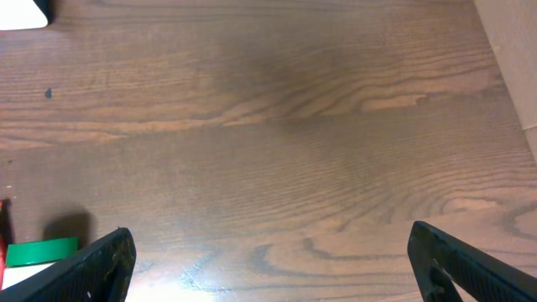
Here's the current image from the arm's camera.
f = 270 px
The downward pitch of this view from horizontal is 76°.
